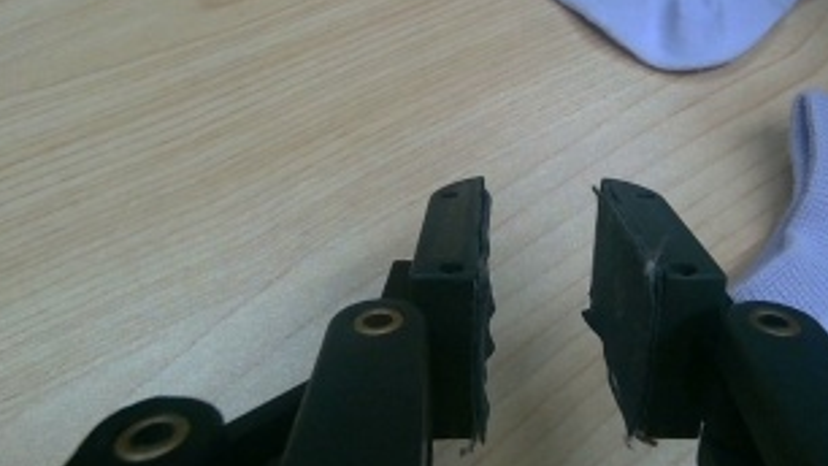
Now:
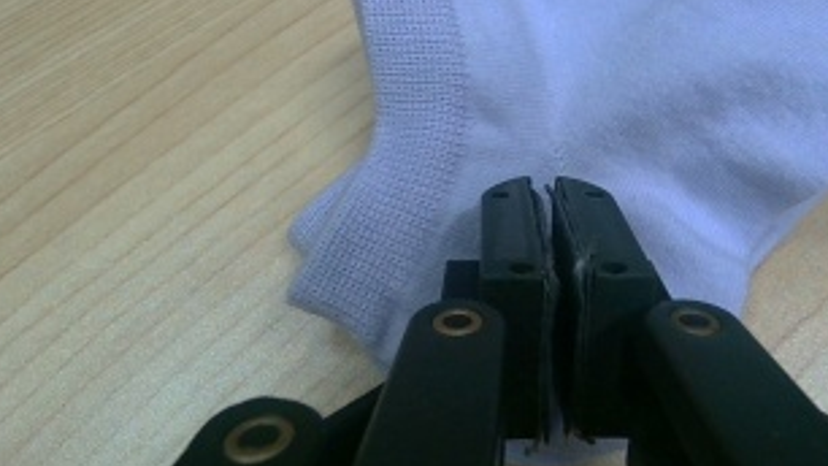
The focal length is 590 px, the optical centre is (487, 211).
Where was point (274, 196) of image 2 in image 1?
hidden
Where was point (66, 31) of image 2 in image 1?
[493, 78]
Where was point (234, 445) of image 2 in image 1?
on the gripper
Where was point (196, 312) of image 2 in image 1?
hidden
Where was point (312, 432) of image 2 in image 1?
on the gripper
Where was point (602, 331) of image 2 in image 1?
on the gripper
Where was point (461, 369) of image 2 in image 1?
on the gripper
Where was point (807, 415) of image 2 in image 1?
on the gripper
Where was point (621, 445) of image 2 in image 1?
on the gripper
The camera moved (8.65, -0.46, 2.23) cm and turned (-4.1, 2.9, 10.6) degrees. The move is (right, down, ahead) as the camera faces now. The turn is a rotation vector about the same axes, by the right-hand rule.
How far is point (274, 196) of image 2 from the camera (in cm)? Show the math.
Same point in image 1: hidden, so can't triangulate
Depth by eye ≈ 12.1 cm
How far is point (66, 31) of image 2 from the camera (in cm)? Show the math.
Same point in image 1: (493, 78)
Lens distortion: small
Without the rotation = (493, 78) rotated by (4.1, -2.9, -10.6) degrees = (434, 37)
Disparity in x = 434 - 66 = 368 px
Pixels from centre = 434 - 487 = -53 px
Depth = (focal length * move right - pixels from centre * move ahead) / disparity = (590 * 8.65 - (-53) * 2.23) / 368 = (5103.5 - (-118.19)) / 368 = 5221.69 / 368 = 14.2 cm
